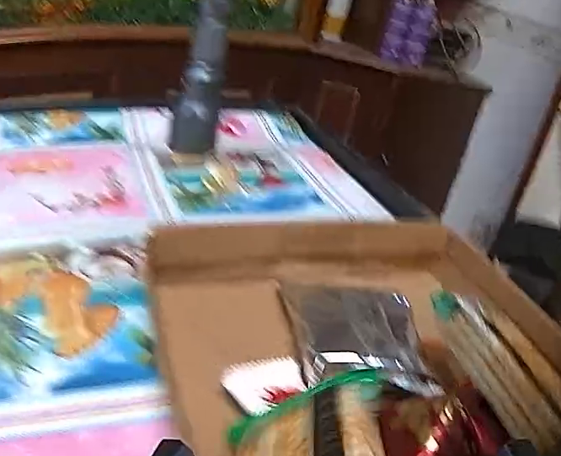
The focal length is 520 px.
[request] Point to the box.
[reply] [215, 333]
[request] Depth check: which is nearer the camera, the pictured tablecloth at [38, 215] or the surface at [33, 308]?
[reply] surface at [33, 308]
[request] Which of the surface at [304, 315] and the surface at [408, 122] is at the front, depth-wise?
[reply] surface at [304, 315]
[request] How far apart, point to point, are the surface at [130, 149] and the surface at [276, 31], in mm?
[reply] 1009
